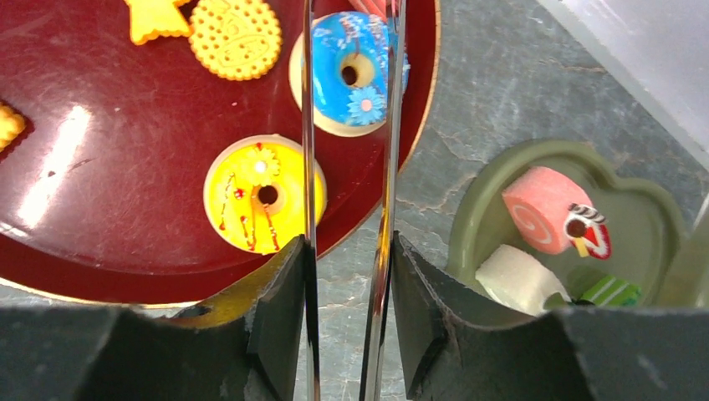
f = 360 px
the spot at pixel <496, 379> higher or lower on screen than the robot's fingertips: Lower.
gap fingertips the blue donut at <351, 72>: 10.1 centimeters.
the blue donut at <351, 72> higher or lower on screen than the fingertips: Higher.
